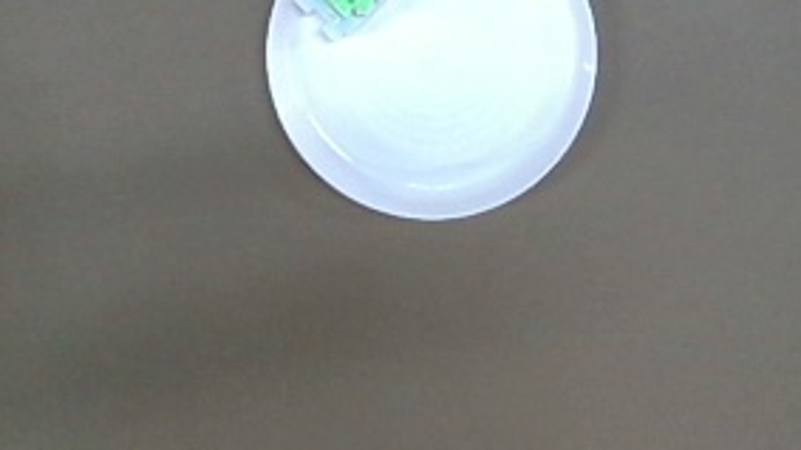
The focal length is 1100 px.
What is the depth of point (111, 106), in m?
0.636
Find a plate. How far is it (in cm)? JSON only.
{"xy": [442, 108], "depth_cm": 63.0}
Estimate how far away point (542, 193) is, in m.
0.638
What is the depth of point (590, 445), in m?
0.655
